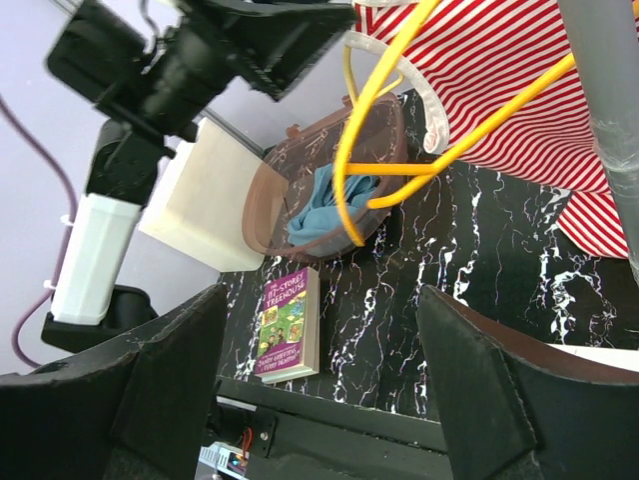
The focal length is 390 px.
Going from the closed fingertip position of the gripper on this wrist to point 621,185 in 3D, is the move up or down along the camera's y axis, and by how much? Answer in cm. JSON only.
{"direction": "up", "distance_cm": 4.8}

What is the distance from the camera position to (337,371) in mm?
684

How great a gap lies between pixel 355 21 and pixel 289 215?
714mm

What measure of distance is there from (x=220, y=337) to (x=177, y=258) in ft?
3.127

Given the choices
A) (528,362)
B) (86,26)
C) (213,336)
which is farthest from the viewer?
(86,26)

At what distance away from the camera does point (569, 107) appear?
0.352 meters

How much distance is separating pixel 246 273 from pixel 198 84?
0.725 m

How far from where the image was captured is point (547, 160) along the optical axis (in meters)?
0.419

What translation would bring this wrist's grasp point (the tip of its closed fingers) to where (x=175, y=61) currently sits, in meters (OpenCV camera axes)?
(-0.119, -0.168, 0.167)

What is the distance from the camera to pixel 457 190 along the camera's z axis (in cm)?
69.2

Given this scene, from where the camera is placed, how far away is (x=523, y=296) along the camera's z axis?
0.537m

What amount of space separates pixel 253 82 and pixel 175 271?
818 mm

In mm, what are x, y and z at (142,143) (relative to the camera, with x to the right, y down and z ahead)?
(-161, -89, 346)

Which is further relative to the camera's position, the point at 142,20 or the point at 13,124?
the point at 142,20

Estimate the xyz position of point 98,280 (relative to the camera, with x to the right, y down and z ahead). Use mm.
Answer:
(-250, 40, 431)

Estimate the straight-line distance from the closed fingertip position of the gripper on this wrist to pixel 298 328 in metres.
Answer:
0.594

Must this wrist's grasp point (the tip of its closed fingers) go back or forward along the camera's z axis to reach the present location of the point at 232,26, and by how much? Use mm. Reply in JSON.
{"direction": "forward", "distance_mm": 129}

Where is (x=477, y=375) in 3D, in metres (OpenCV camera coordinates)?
(0.036, 0.031, 0.091)

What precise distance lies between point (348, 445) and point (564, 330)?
1.159ft

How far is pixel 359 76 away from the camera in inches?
36.12

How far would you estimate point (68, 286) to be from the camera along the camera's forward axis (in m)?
0.423

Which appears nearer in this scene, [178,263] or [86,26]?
[86,26]

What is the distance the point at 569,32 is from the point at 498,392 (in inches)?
5.40

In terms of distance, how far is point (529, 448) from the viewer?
0.068 meters

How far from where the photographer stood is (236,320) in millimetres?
946

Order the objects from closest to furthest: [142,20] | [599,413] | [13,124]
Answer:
[599,413]
[13,124]
[142,20]

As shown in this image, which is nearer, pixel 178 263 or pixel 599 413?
pixel 599 413
